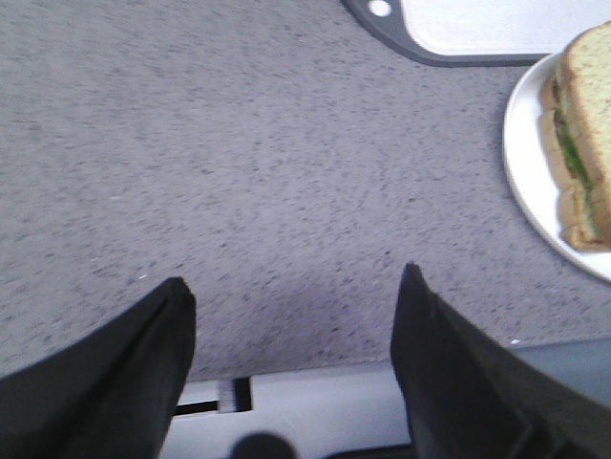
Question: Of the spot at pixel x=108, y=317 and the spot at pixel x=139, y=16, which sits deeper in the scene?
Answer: the spot at pixel x=139, y=16

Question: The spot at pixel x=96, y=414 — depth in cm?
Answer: approx. 7.1 cm

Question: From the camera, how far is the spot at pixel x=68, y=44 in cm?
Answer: approx. 33.2 cm

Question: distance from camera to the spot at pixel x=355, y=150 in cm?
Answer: approx. 32.1 cm

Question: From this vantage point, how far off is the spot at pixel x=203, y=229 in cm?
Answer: approx. 29.3 cm

